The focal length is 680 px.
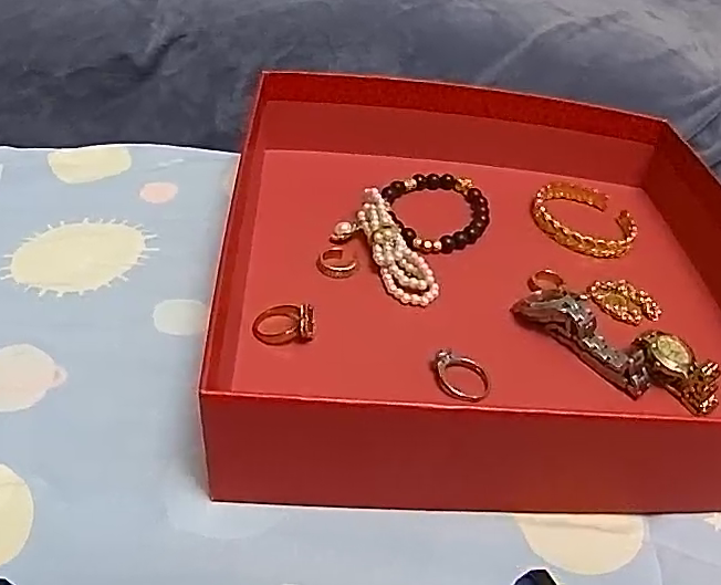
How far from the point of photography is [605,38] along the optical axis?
742mm

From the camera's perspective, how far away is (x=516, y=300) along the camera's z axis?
30.2 cm

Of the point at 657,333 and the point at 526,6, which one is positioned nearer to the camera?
the point at 657,333

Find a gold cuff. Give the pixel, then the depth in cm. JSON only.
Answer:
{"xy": [585, 220], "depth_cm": 36.2}

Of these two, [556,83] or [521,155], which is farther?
[556,83]

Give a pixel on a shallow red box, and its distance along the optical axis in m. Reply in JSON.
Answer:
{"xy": [533, 460], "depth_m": 0.192}

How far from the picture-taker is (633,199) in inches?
15.37

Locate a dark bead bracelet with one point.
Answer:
(450, 211)

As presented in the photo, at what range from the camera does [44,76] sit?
2.445 feet

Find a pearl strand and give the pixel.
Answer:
(403, 267)

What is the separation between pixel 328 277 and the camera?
0.297 m

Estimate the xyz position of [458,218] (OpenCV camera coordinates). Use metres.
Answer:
(0.050, -0.038, 0.347)

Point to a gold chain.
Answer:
(627, 300)

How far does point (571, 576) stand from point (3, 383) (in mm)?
209

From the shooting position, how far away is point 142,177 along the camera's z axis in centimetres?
35.3

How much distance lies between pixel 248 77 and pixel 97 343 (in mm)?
568

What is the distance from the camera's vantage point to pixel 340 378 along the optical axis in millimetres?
250

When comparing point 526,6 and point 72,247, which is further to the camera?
point 526,6

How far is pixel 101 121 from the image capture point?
0.774 meters

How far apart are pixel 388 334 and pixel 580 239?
0.416ft

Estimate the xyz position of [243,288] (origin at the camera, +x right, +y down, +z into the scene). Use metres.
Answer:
(-0.047, -0.002, 0.275)

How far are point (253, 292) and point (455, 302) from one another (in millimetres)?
86
